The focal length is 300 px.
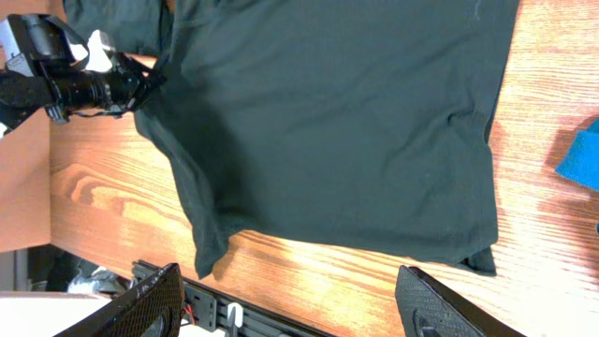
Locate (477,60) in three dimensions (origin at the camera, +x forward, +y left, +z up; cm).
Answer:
(34.7, -20.9, 12.4)

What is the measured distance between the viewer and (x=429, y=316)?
2.94 inches

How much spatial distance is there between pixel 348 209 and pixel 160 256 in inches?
16.75

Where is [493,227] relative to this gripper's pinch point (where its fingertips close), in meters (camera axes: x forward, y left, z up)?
(0.240, -0.220, -0.031)

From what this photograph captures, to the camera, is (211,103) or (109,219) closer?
(211,103)

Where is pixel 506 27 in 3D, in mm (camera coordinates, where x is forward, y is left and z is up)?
(333, -233, 155)

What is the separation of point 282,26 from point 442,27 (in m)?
0.227

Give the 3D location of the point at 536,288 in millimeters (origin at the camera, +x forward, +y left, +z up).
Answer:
(333, -266, -134)

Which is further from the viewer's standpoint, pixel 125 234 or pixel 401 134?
pixel 125 234

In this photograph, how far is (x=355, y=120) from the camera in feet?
1.374

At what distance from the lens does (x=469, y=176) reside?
0.353 meters

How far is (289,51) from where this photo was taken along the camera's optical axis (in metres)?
0.460

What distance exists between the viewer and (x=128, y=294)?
71 mm

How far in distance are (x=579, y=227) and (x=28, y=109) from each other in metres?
0.636

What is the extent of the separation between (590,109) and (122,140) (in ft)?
2.539

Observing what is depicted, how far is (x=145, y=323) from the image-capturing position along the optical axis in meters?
0.070

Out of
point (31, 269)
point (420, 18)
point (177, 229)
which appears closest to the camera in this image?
point (420, 18)

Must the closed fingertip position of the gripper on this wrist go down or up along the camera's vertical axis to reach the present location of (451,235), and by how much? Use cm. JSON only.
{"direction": "down", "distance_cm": 4.6}

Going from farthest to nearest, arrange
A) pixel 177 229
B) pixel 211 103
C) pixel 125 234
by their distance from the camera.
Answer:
1. pixel 125 234
2. pixel 177 229
3. pixel 211 103

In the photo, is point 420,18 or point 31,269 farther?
point 31,269

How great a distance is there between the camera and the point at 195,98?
552 mm

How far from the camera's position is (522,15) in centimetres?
32.7

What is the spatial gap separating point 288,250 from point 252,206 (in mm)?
93

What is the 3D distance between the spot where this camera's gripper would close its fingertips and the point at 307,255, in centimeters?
38.4

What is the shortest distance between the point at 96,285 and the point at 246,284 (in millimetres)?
1573

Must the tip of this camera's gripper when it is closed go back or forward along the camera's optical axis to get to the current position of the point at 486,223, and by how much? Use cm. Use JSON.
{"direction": "forward", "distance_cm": 24.5}

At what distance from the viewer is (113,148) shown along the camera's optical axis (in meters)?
0.684
